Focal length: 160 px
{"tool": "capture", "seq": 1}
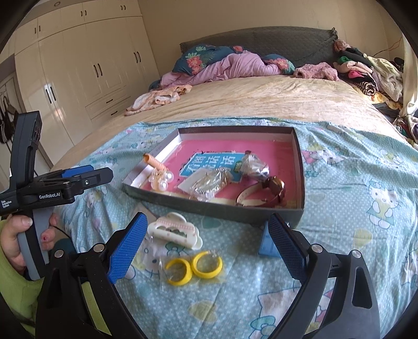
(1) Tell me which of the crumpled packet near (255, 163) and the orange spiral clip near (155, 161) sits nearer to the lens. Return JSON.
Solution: {"value": "crumpled packet"}
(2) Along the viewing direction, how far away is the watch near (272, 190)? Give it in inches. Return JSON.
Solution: {"value_in": 9}
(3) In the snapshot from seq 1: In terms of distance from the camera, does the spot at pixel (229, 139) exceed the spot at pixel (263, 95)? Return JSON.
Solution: {"value": false}
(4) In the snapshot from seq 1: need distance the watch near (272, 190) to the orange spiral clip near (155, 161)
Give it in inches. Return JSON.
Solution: {"value_in": 8}
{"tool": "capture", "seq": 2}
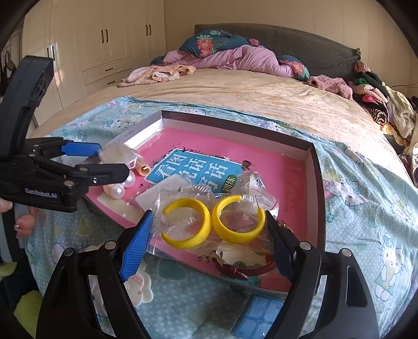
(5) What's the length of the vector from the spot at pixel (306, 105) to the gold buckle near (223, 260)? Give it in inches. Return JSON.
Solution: {"value_in": 24}
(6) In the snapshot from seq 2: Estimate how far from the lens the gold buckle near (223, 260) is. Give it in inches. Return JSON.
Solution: {"value_in": 5}
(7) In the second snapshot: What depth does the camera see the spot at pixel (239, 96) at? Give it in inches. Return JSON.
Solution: {"value_in": 20}
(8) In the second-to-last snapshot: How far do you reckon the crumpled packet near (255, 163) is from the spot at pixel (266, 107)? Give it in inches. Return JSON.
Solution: {"value_in": 16}
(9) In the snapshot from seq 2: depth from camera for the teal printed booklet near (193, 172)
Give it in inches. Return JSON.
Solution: {"value_in": 9}
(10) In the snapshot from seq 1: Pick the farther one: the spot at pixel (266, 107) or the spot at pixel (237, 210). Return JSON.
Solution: {"value": "spot at pixel (266, 107)"}
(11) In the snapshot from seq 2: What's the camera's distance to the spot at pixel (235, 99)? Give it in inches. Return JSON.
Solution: {"value_in": 19}
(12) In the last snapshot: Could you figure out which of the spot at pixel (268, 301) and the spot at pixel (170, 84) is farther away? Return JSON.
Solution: {"value": "spot at pixel (170, 84)"}
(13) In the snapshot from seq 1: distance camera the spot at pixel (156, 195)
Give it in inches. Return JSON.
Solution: {"value_in": 9}
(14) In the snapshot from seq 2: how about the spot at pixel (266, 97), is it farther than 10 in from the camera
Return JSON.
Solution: {"value": true}
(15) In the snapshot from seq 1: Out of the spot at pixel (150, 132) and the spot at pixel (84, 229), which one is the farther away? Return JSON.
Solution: {"value": "spot at pixel (150, 132)"}
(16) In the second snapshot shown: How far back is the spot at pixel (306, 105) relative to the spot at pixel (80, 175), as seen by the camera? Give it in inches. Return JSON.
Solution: {"value_in": 16}
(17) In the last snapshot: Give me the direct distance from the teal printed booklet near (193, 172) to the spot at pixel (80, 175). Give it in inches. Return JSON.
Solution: {"value_in": 6}
